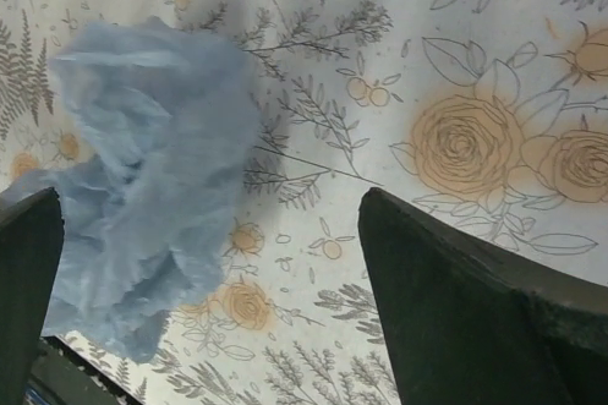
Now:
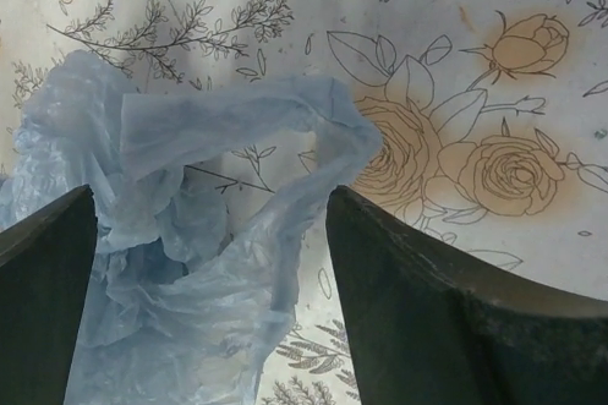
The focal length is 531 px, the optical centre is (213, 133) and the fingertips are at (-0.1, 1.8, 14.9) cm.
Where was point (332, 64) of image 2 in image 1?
[425, 66]
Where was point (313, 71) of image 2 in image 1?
[408, 72]
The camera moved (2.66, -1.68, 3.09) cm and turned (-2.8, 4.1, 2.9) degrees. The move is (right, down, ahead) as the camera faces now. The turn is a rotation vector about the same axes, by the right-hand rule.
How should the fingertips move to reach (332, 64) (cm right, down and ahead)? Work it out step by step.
Match in image 1: (425, 66)
Lens distortion: small
Corrected for the turn = (425, 66) rotated by (2.8, -4.1, -2.9) degrees = (379, 32)
Parallax in x = 379 - 332 = 47 px
Pixels from centre = 379 - 213 = 166 px
Depth = (focal length * move right - pixels from centre * move ahead) / parallax = (531 * 2.66 - 166 * 3.09) / 47 = (1412.46 - 512.94) / 47 = 899.52 / 47 = 19.1 cm
Right of the camera = (x - centre x) * depth / focal length = (332 - 213) * 19.1 / 531 = 4.3 cm
Down from the camera = (y - centre y) * depth / focal length = (64 - 133) * 19.1 / 531 = -2.5 cm
Offset = (right, down, depth) - fingertips = (4.3, -2.5, 19.1) - (-0.1, 1.8, 14.9) = (4.4, -4.3, 4.2) cm
Between the fingers? no
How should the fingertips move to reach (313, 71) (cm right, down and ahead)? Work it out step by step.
Match in image 1: (408, 72)
Lens distortion: small
Corrected for the turn = (408, 72) rotated by (2.8, -4.1, -2.9) degrees = (363, 39)
Parallax in x = 363 - 313 = 50 px
Pixels from centre = 363 - 213 = 150 px
Depth = (focal length * move right - pixels from centre * move ahead) / parallax = (531 * 2.66 - 150 * 3.09) / 50 = (1412.46 - 463.5) / 50 = 948.96 / 50 = 19.0 cm
Right of the camera = (x - centre x) * depth / focal length = (313 - 213) * 19.0 / 531 = 3.6 cm
Down from the camera = (y - centre y) * depth / focal length = (71 - 133) * 19.0 / 531 = -2.2 cm
Offset = (right, down, depth) - fingertips = (3.6, -2.2, 19.0) - (-0.1, 1.8, 14.9) = (3.7, -4.0, 4.1) cm
Between the fingers? no
